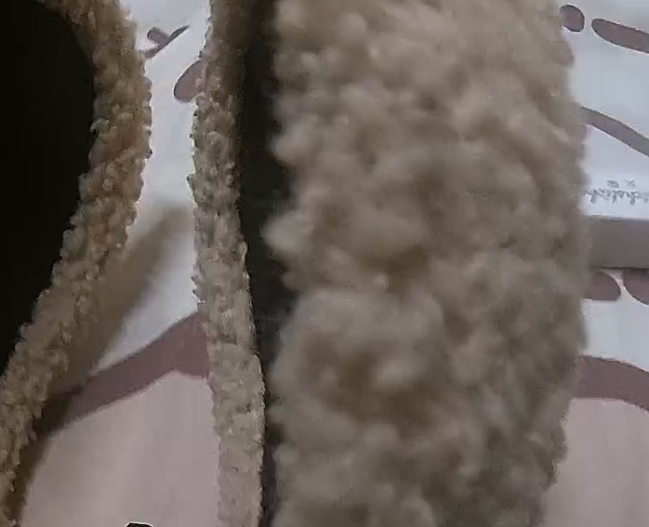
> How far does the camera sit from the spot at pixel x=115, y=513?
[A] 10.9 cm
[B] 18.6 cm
[A] 10.9 cm
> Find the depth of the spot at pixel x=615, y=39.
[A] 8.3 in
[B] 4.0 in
[A] 8.3 in
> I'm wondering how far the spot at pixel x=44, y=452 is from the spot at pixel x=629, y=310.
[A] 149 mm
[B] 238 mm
[A] 149 mm
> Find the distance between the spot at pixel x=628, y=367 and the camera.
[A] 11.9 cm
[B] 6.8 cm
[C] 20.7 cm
[A] 11.9 cm
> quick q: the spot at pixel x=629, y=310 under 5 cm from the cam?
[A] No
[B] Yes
[A] No
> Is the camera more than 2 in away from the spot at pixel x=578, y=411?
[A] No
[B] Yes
[B] Yes
